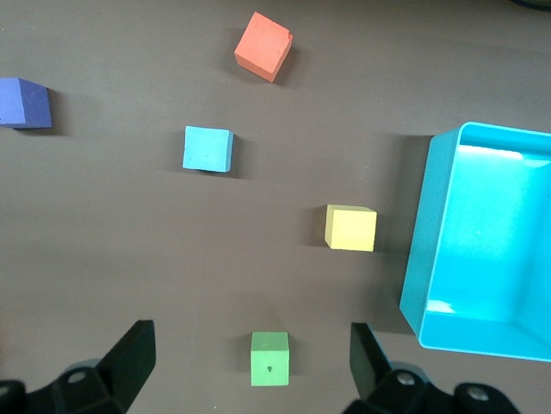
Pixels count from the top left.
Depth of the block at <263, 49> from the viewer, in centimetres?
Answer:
Close to 46.4 cm.
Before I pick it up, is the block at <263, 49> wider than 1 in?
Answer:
yep
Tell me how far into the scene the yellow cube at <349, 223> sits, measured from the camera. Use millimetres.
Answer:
Depth: 487 mm.
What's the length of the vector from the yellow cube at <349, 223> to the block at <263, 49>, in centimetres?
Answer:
~27.5 cm
